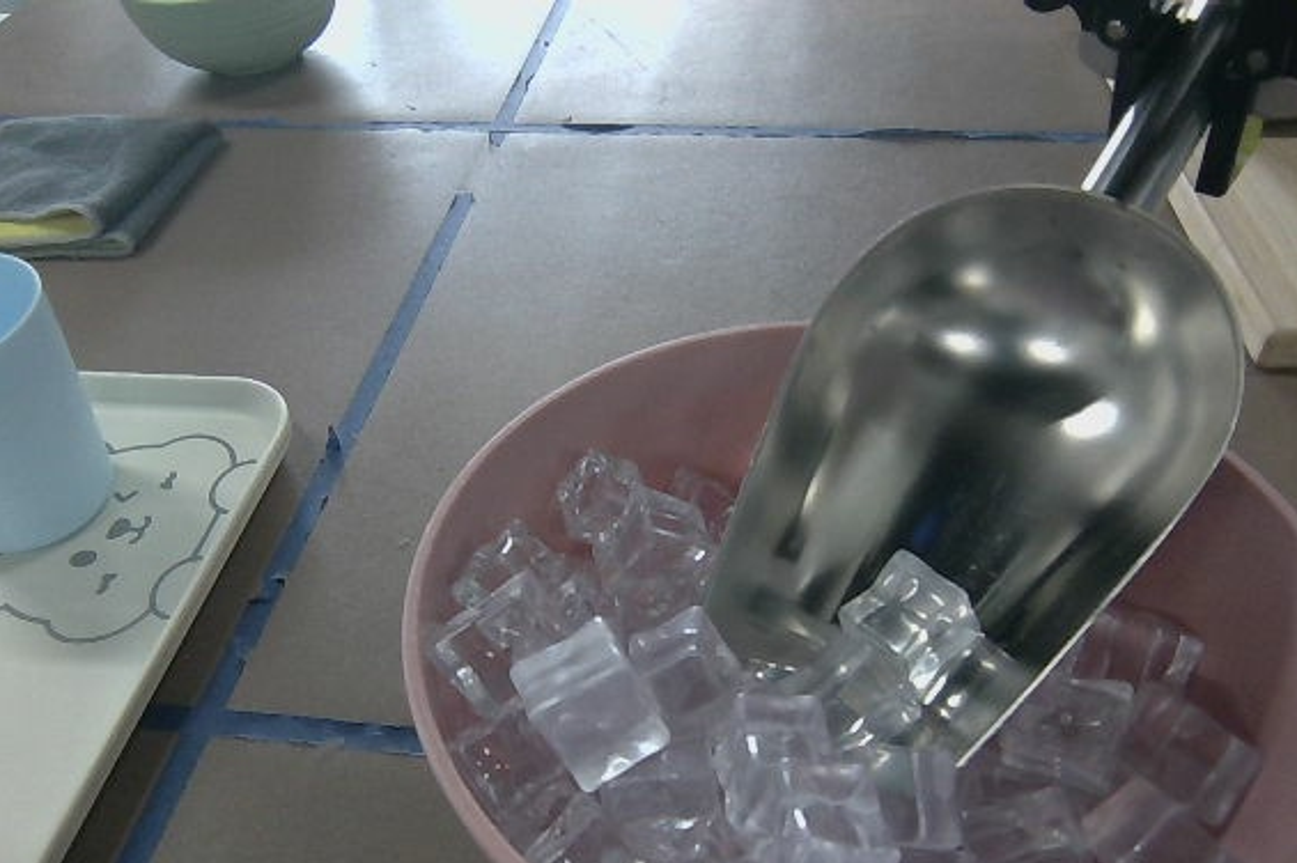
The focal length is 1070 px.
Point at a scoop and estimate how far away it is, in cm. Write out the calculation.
Location: (1011, 395)
Edges: (874, 248), (1186, 508)
Size in the image = √((1186 - 874)² + (508 - 248)²) = 406 px
Actual size ≈ 9.2 cm
Distance = focal length × actual size / size in the image = 1070 × 9.2 / 406 = 24.2 cm
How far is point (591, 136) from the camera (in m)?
0.581
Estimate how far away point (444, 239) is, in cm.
51.7
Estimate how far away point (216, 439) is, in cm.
42.2
